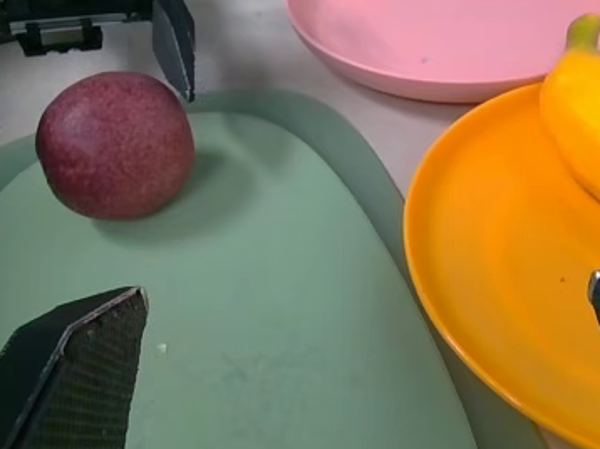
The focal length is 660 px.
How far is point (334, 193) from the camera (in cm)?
28.9
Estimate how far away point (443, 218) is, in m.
0.27
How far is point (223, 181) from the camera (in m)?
0.30
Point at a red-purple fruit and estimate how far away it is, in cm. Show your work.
Location: (116, 149)
Opposite edges: (44, 170), (189, 122)
Size in pixels = sqrt((189 - 44)^2 + (170 - 122)^2) = 153 px
True size: about 6.0 cm
Distance from the camera = focal length * true size / size in pixels = 660 * 6.0 / 153 = 25.9 cm
